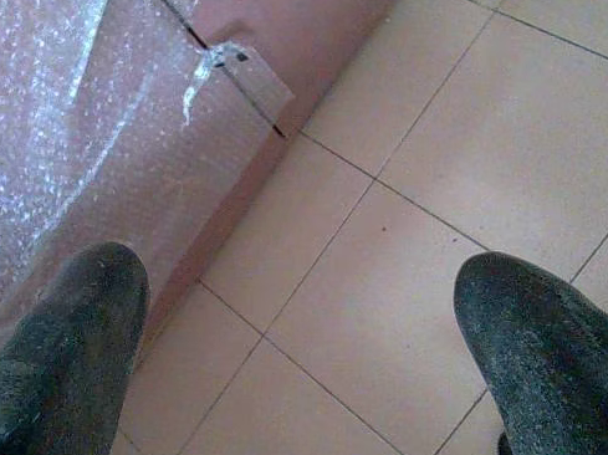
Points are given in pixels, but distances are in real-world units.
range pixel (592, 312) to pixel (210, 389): 0.79m
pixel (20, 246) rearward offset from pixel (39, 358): 0.36m
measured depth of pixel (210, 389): 0.80m
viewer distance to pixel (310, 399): 0.74m
